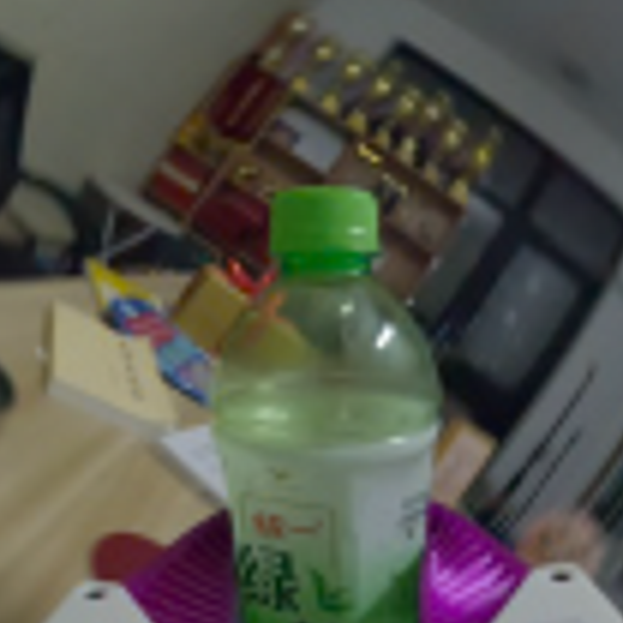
- depth of the surface at (506, 296) (m): 3.51
- the green plastic bottle at (320, 470) distance from viewpoint (m): 0.09
- camera depth of the surface at (446, 26) (m): 3.37
- the surface at (524, 242) / the green plastic bottle at (320, 470) distance (m): 3.74
- the surface at (494, 356) depth (m): 3.53
- Distance (the surface at (506, 296), the surface at (494, 356)) (m): 0.43
- sensor-to-surface at (554, 338) distance (m): 3.50
